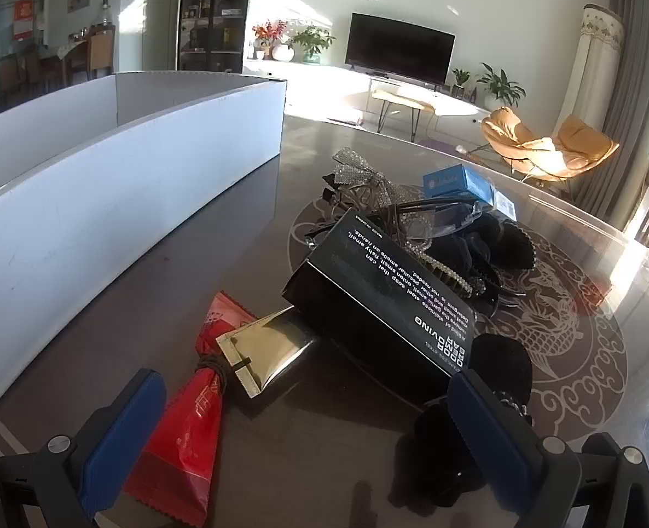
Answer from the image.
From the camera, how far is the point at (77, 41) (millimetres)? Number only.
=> 2561
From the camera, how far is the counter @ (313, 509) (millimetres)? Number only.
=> 123
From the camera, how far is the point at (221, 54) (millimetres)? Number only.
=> 2801
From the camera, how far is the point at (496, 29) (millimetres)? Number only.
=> 2099
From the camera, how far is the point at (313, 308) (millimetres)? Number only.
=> 167
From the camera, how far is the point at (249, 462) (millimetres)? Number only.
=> 136
